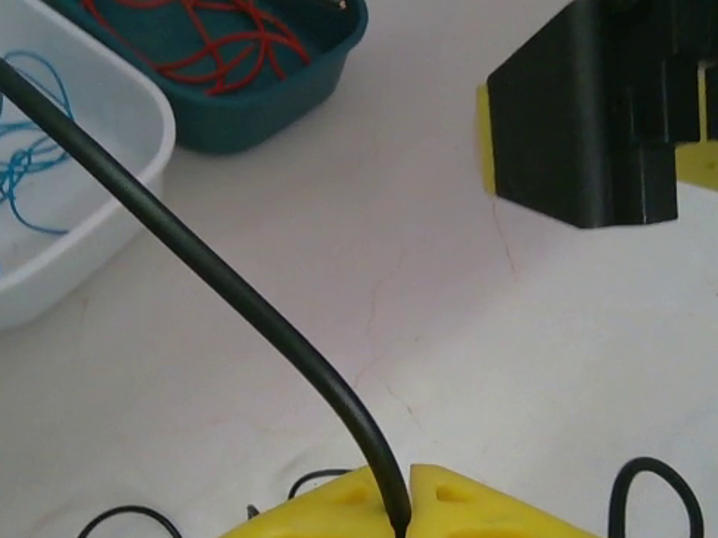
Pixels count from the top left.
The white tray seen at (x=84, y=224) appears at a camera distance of 0.28 m.
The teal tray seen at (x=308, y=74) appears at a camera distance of 0.35 m.
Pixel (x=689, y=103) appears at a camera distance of 0.14 m.
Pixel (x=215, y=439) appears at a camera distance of 0.30 m.
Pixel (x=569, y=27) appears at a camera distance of 0.15 m.
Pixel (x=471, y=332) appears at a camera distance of 0.37 m.
